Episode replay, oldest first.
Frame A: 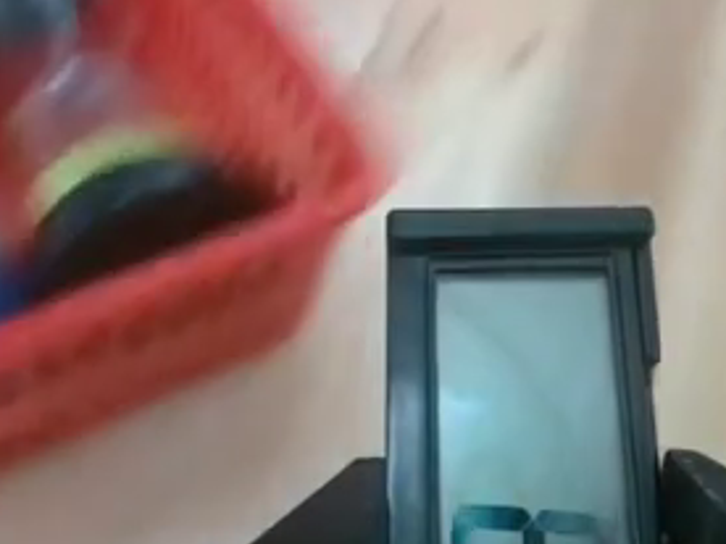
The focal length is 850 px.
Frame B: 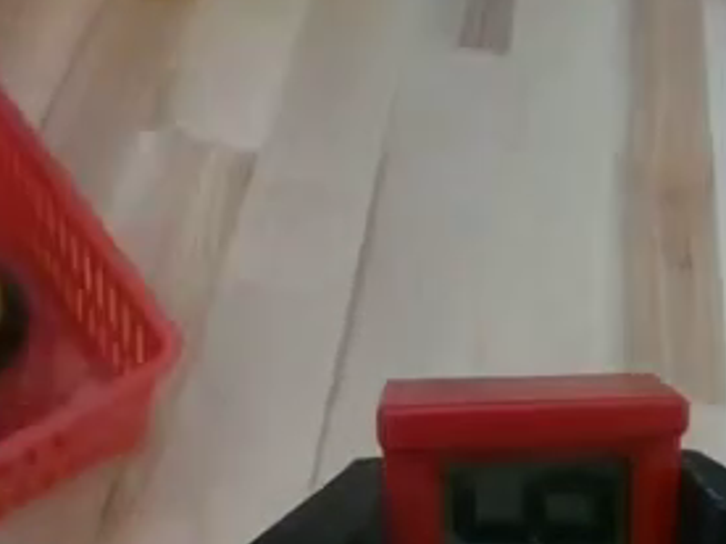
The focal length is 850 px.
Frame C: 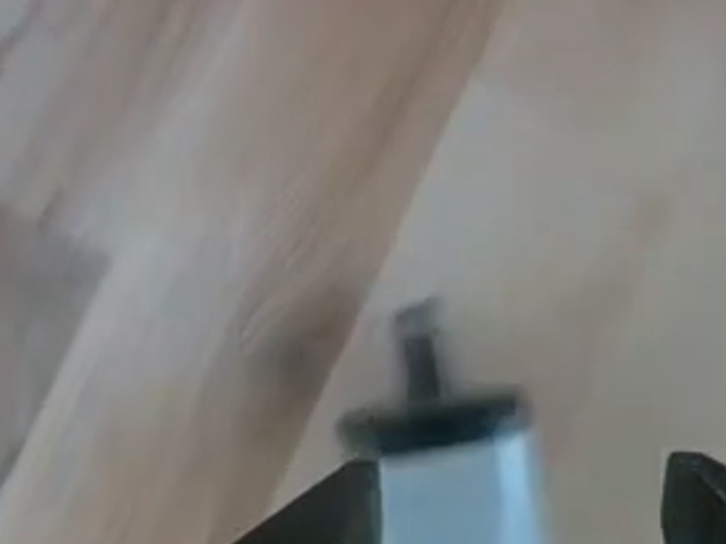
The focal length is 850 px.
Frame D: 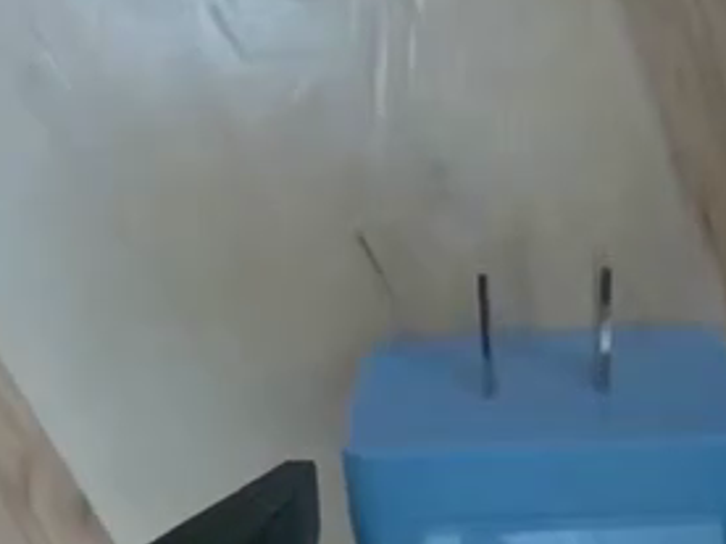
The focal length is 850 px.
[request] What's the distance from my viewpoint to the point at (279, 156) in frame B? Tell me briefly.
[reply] Approximately 0.324 m.
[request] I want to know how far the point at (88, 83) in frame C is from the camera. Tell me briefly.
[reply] 0.161 m from the camera.
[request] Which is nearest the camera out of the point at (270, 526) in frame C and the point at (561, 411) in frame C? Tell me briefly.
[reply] The point at (270, 526) in frame C is closer to the camera.
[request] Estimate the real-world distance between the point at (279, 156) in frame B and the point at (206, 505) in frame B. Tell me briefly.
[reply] approx 0.136 m
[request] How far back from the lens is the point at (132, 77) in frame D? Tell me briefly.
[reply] Approximately 0.105 m.
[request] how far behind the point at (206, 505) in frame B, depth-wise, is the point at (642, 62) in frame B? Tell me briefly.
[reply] Roughly 0.127 m.
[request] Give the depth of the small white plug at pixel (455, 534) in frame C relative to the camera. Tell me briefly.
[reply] I'd estimate 0.123 m.
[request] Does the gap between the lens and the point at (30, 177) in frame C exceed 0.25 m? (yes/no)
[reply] no
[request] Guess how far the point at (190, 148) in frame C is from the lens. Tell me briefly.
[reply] Somewhere near 0.159 m.
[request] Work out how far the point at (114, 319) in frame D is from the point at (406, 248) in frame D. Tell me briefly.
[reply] Around 0.040 m.
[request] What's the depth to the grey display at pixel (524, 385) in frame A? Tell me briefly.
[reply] 0.099 m or so.
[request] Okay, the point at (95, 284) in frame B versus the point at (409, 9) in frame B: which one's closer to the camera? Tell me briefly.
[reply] The point at (95, 284) in frame B is nearer.
